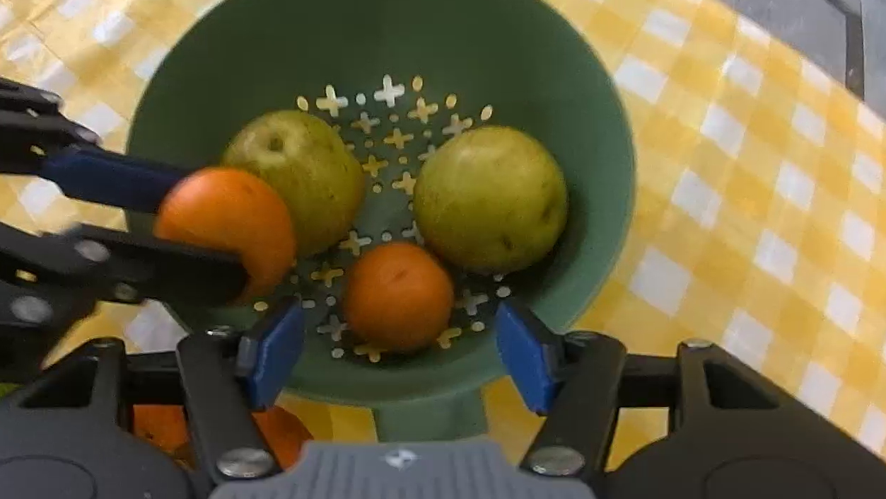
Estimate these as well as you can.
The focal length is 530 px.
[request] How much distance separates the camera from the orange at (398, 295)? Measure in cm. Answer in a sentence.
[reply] The distance between the lens and the orange at (398, 295) is 20.4 centimetres.
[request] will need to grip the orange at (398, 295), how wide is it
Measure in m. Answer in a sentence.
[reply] Measured across, the orange at (398, 295) comes to 0.043 metres.
